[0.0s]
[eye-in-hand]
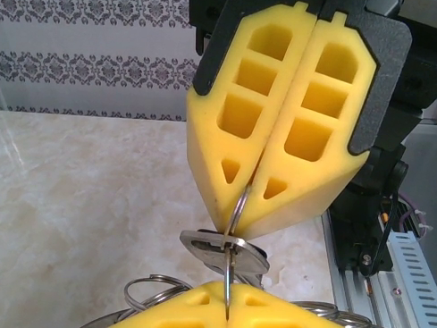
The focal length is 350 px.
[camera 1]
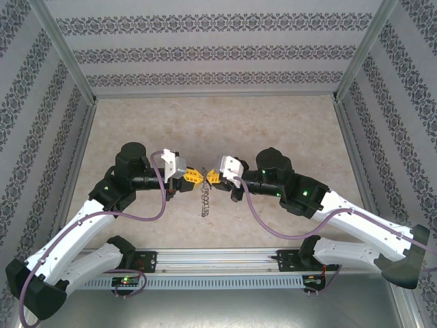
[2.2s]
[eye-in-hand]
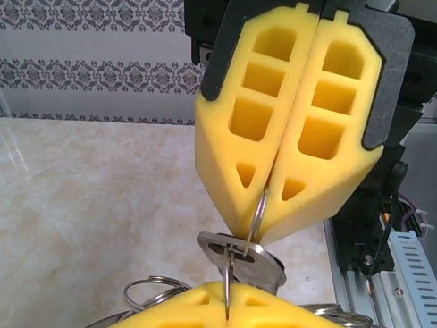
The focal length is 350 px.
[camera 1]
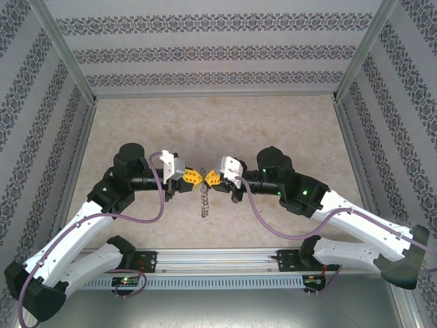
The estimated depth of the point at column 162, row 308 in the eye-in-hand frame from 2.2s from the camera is 7.6cm.
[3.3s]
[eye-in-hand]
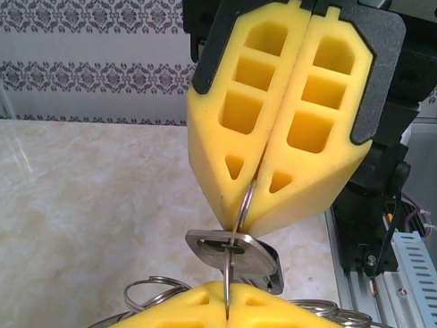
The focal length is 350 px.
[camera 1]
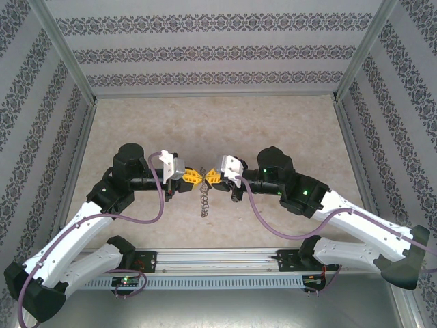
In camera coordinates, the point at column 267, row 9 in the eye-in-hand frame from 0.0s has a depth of 10.3cm.
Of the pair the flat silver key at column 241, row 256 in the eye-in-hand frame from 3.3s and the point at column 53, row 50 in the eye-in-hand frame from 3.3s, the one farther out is the point at column 53, row 50 in the eye-in-hand frame from 3.3s.
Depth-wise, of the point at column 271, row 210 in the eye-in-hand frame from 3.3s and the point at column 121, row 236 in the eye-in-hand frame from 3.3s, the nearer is the point at column 271, row 210 in the eye-in-hand frame from 3.3s.
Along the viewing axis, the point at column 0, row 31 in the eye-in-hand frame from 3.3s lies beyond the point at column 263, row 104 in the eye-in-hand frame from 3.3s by 65.9cm.
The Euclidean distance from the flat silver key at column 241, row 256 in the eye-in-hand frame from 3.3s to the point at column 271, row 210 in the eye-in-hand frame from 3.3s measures 1.9cm.
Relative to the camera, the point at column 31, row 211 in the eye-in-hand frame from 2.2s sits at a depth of 54.6cm.
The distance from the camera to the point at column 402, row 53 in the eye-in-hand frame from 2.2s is 9.7cm.
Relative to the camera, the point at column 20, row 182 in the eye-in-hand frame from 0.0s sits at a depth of 58.5cm.
